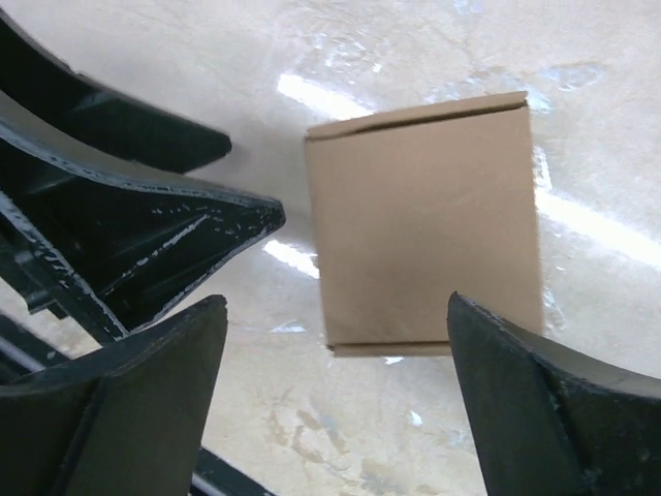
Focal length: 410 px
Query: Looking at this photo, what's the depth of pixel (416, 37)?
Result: 23.3 cm.
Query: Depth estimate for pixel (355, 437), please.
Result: 27.2 cm.
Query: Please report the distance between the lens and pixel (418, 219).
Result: 18.5 cm.
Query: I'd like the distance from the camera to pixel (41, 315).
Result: 33.1 cm.
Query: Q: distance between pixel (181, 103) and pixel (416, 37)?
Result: 16.1 cm.
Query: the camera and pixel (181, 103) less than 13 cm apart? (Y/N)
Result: N.
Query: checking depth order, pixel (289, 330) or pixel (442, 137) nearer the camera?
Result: Pixel (442, 137).
